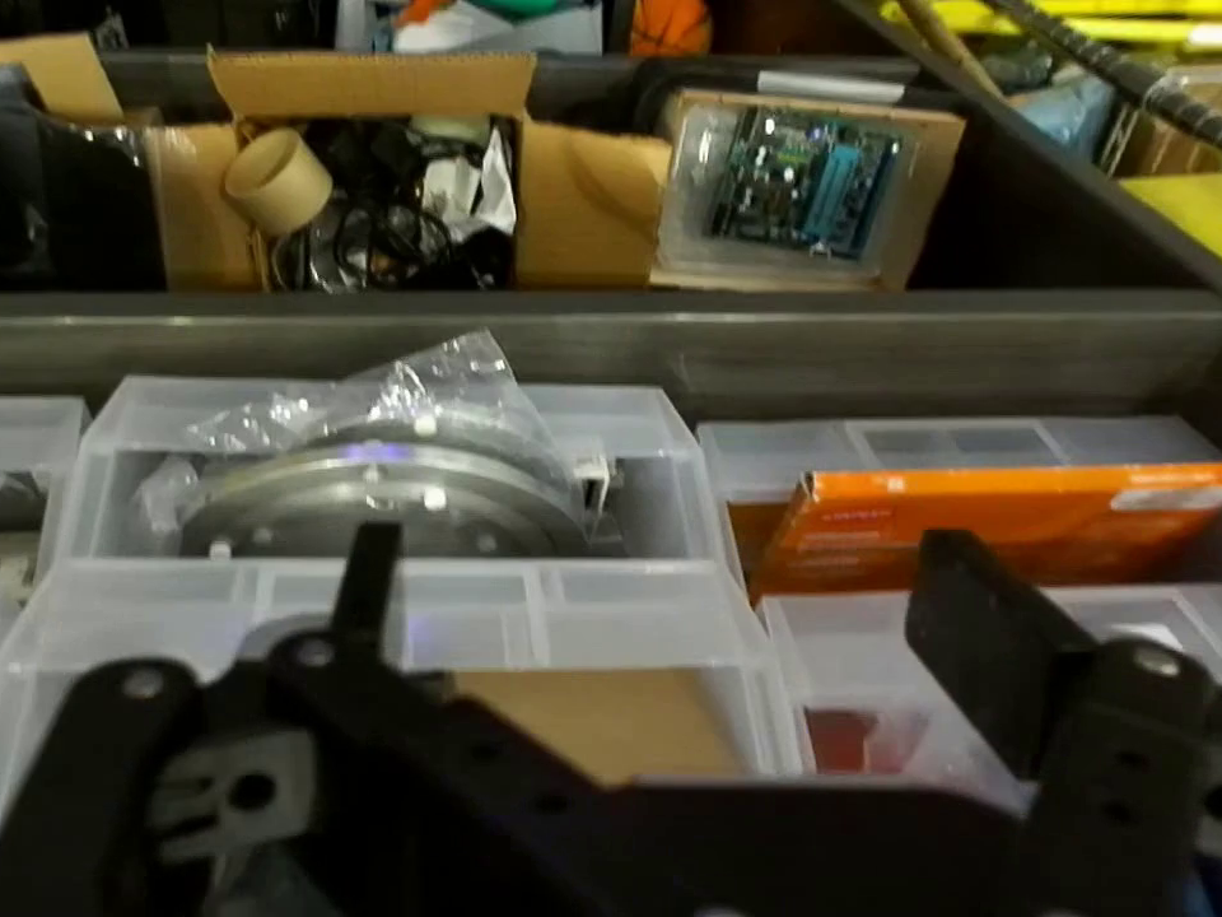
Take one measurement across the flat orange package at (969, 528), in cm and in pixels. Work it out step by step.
Real size ≈ 22.7 cm
Edges: (772, 535), (1215, 521)
Size in the image = √((1215 − 772)² + (535 − 521)²) = 443 px
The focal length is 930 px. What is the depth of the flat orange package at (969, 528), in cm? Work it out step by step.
Depth = focal length × real size / size in the image = 930 × 22.7 / 443 = 47.7 cm
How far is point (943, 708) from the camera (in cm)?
32.4
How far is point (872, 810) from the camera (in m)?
0.091
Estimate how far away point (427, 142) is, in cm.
70.7
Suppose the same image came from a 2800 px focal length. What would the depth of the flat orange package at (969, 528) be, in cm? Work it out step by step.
Depth = focal length × real size / size in the image = 2800 × 22.7 / 443 = 143.5 cm
